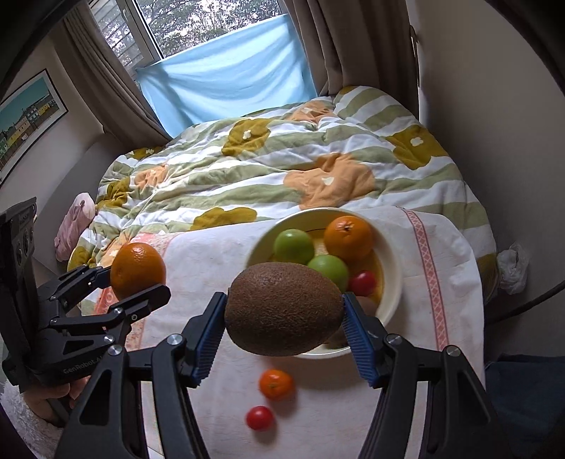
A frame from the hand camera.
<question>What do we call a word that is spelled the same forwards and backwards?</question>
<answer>A word that reads the same in both directions is called a palindrome.</answer>
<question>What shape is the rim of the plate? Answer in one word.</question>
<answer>Round</answer>
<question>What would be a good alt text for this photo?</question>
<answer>A robot gripper holds a brown fruit above a cloth-covered surface in a bedroom.</answer>
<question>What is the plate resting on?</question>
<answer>The plate is on a white cloth with red patterned bands.</answer>
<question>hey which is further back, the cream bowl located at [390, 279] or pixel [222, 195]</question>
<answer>Of the cream bowl located at [390, 279] and pixel [222, 195], the one sitting further away is pixel [222, 195].</answer>
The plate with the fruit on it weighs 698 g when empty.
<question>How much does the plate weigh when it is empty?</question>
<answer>698 g</answer>
